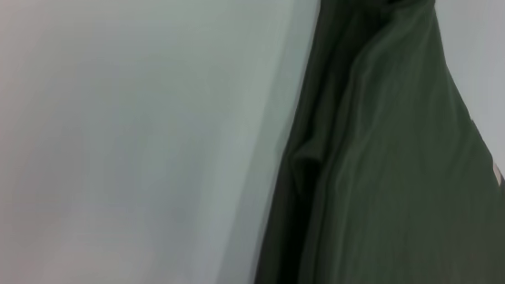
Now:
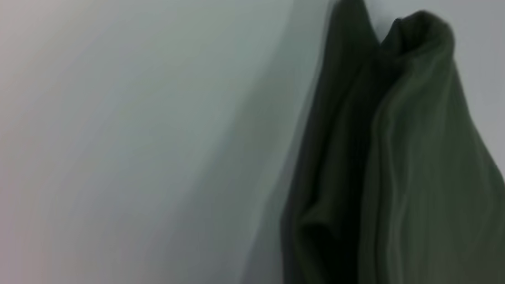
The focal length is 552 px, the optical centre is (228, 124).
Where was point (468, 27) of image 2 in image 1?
out of view
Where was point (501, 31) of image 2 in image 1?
out of view
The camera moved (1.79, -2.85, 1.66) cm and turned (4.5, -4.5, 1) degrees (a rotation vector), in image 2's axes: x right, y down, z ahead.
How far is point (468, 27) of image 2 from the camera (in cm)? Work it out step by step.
Match in image 1: out of view, so can't triangulate
Depth ≈ 42.3 cm
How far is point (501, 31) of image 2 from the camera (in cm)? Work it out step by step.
Match in image 1: out of view, so can't triangulate
Depth ≈ 47.9 cm
